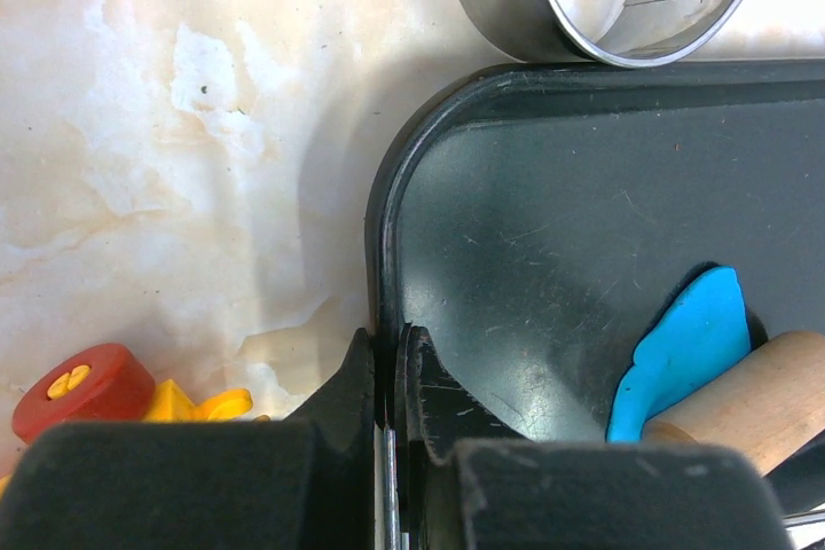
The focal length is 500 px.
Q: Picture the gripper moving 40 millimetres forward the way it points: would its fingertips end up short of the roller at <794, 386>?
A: no
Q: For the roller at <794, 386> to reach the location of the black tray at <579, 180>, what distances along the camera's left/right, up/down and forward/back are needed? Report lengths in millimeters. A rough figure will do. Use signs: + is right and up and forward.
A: [-112, 79, -49]
